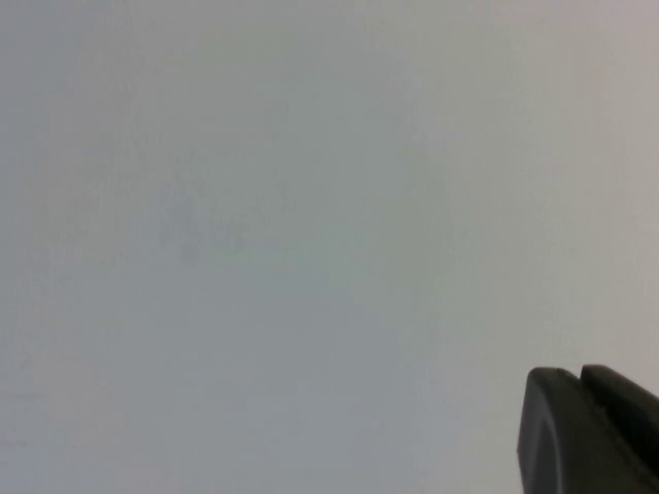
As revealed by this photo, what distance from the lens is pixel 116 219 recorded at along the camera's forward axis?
0.351 meters

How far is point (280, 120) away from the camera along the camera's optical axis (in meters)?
0.349

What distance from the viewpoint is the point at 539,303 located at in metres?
0.343

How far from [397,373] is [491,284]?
0.071 metres

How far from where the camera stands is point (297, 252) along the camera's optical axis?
1.136ft

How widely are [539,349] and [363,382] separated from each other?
0.098 m

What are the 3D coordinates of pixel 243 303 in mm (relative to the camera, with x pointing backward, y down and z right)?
(-347, 27, -46)

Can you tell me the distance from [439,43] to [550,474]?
29.9cm

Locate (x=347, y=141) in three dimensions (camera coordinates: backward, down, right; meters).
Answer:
(-0.348, -0.064, 0.012)

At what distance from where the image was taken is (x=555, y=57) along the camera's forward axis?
1.147 feet

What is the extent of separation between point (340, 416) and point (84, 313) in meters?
0.154

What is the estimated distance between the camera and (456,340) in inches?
13.52

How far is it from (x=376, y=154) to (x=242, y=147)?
7.5 centimetres

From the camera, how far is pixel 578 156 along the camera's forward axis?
13.62 inches

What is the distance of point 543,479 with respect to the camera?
9.9 cm

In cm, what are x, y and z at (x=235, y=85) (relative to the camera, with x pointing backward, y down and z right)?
(-35.1, -9.6, -5.1)

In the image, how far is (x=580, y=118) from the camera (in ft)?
1.138

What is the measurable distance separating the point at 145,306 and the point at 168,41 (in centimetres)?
15.0
